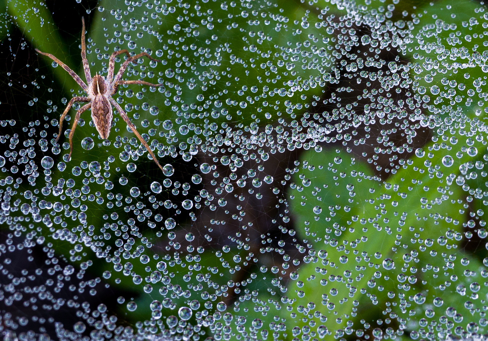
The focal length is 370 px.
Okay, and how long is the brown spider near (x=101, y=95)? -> approx. 1.0 inches
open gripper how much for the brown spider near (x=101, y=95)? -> approx. 0.6 inches
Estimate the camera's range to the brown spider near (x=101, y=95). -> approx. 2.2 inches
